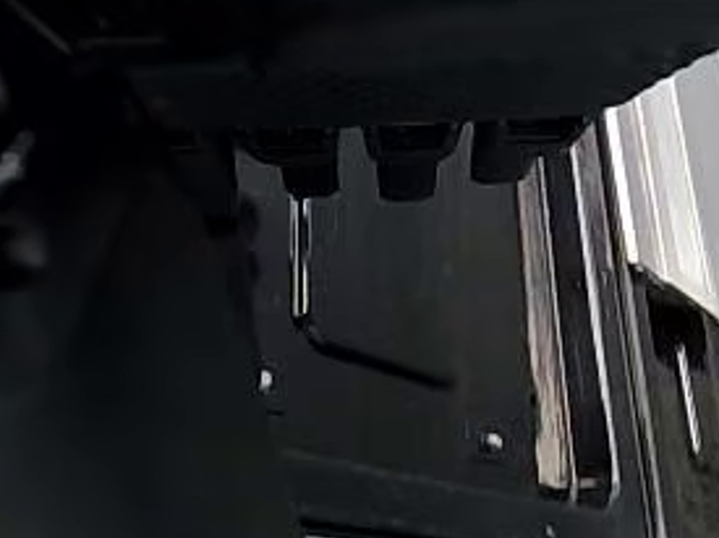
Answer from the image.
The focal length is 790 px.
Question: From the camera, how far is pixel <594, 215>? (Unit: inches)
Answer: about 13.1 inches

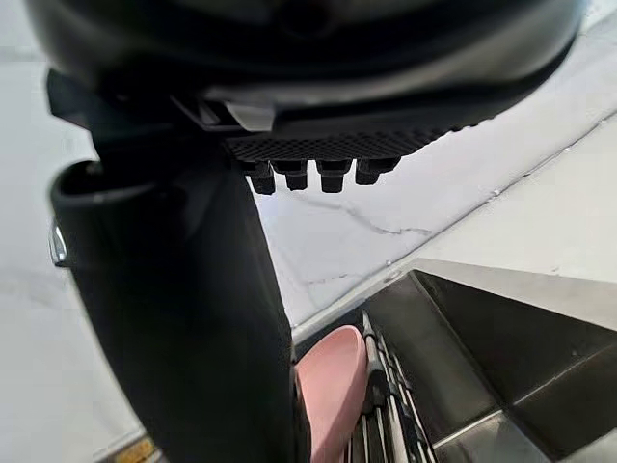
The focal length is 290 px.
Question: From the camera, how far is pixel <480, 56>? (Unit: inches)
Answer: about 1.8 inches

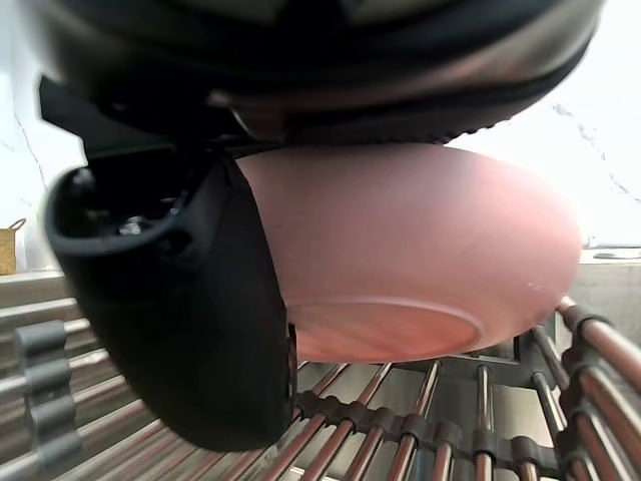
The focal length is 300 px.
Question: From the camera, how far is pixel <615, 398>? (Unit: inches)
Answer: about 3.4 inches

